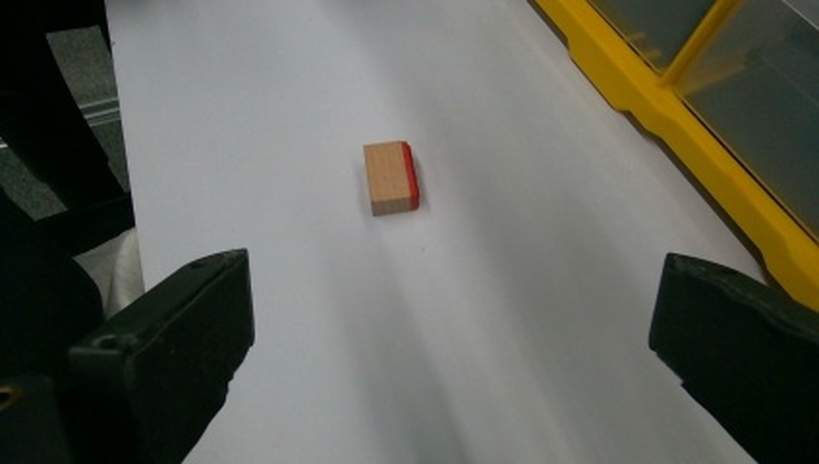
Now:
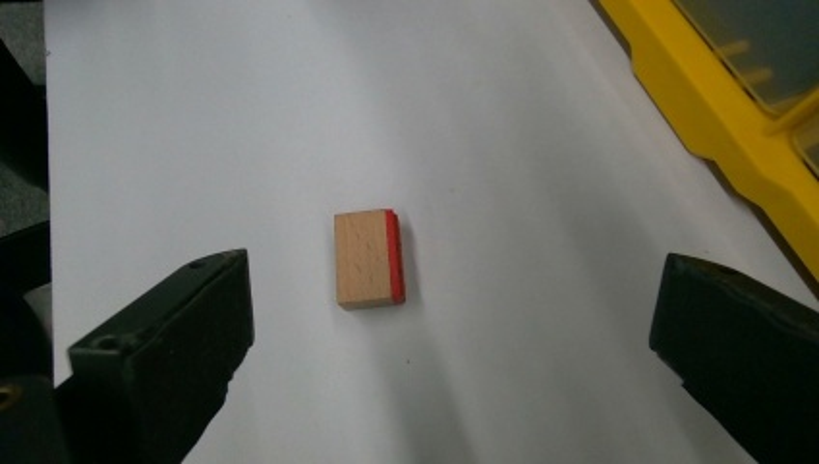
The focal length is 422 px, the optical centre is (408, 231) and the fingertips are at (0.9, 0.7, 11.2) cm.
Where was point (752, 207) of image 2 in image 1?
[657, 142]
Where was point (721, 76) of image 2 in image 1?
[629, 54]
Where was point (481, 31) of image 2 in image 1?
[458, 29]
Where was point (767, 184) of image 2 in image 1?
[662, 118]
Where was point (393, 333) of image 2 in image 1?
[410, 229]
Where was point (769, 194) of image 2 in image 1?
[664, 125]
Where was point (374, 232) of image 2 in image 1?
[394, 156]
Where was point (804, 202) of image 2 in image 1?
[685, 126]
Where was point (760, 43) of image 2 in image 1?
[652, 33]
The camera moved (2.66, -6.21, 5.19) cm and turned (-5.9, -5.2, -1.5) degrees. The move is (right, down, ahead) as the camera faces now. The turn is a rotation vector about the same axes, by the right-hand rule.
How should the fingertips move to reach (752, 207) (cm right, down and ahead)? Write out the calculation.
In image 1: (657, 142)
Lens distortion: small
Without the rotation = (657, 142) rotated by (5.9, 5.2, 1.5) degrees = (723, 96)
Shift in y = 96 - 207 = -111 px
Pixels from centre = 96 - 231 = -135 px
Depth = (focal length × move down - pixels from centre × move ahead) / shift = (422 × (-6.21) - (-135) × 5.19) / (-111) = (-2620.62 - (-700.65)) / (-111) = -1919.97 / (-111) = 17.3 cm
Right of the camera ≈ 14.3 cm
Down from the camera ≈ -1.0 cm
Offset = (right, down, depth) - fingertips = (14.3, -1.0, 17.3) - (0.9, 0.7, 11.2) = (13.4, -1.7, 6.1) cm
Between the fingers? no
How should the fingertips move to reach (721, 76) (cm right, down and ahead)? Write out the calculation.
In image 1: (629, 54)
Lens distortion: small
Without the rotation = (629, 54) rotated by (5.9, 5.2, 1.5) degrees = (700, -4)
Shift in y = -4 - 76 = -80 px
Pixels from centre = -4 - 231 = -235 px
Depth = (focal length × move down - pixels from centre × move ahead) / shift = (422 × (-6.21) - (-235) × 5.19) / (-80) = (-2620.62 - (-1219.65)) / (-80) = -1400.97 / (-80) = 17.5 cm
Right of the camera = (x - centre x) × depth / focal length = (721 - 408) × 17.5 / 422 = 13.0 cm
Down from the camera = (y - centre y) × depth / focal length = (76 - 231) × 17.5 / 422 = -6.4 cm
Offset = (right, down, depth) - fingertips = (13.0, -6.4, 17.5) - (0.9, 0.7, 11.2) = (12.1, -7.1, 6.3) cm
Between the fingers? no
